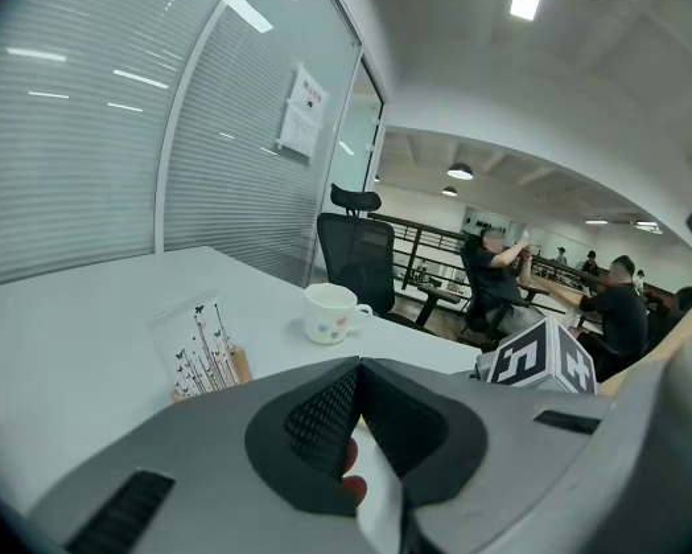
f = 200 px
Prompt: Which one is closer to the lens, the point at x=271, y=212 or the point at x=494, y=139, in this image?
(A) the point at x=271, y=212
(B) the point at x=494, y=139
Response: A

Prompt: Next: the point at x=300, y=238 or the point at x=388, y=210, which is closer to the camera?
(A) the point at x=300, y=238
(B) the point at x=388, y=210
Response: A

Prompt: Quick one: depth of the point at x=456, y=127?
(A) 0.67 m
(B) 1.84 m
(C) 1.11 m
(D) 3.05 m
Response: B

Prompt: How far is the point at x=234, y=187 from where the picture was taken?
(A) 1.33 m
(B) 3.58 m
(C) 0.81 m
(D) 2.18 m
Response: C

